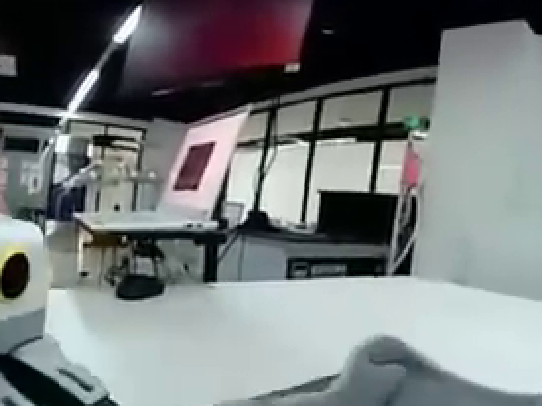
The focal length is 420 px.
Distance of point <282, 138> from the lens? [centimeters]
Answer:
Approx. 542.0 cm.
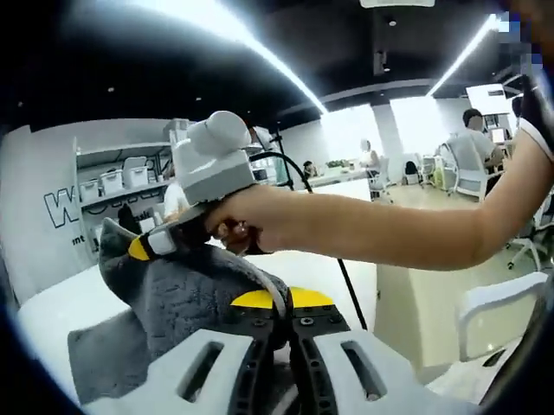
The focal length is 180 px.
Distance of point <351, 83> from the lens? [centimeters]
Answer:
Approx. 372.0 cm.
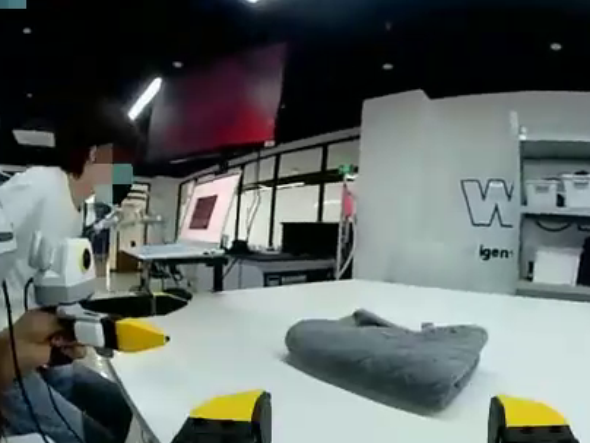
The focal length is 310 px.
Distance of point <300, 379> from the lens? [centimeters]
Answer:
Approx. 34.9 cm.
